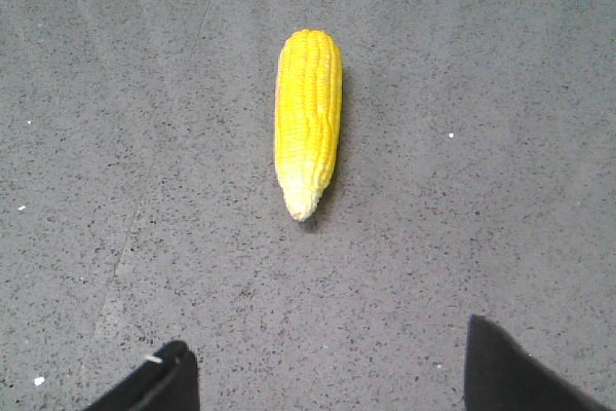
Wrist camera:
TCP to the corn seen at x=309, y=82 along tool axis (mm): 286
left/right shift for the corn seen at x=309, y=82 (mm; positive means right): -17
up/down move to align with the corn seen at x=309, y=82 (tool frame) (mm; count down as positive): -45
